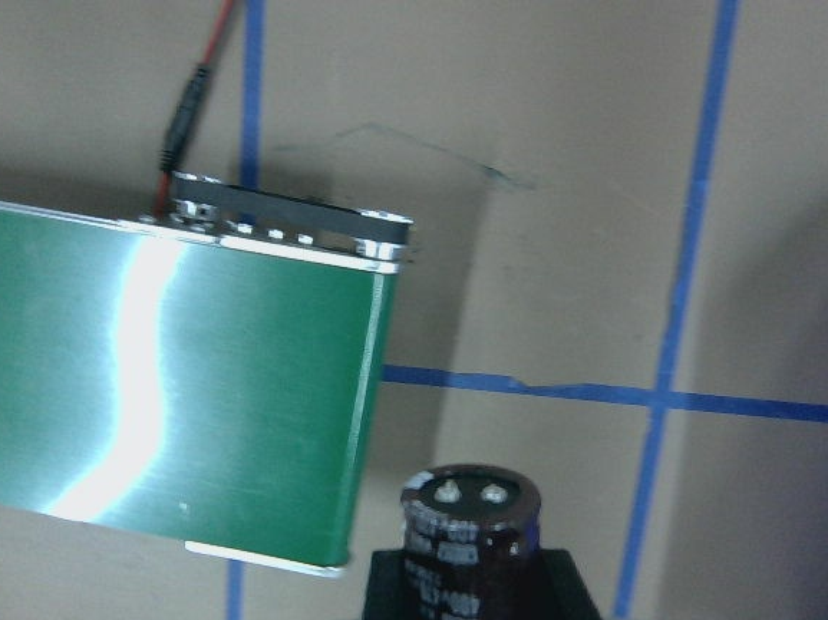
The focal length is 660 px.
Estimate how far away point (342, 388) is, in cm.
29.9
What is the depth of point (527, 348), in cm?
35.8
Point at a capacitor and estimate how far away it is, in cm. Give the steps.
Pixel: (471, 531)
Endpoints: (402, 576), (527, 576)
Size in pixels = 527 − 402 = 125 px
Physical size ≈ 2.6 cm
Distance = focal length × physical size / size in pixels = 660 × 2.6 / 125 = 13.7 cm
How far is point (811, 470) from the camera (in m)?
0.360
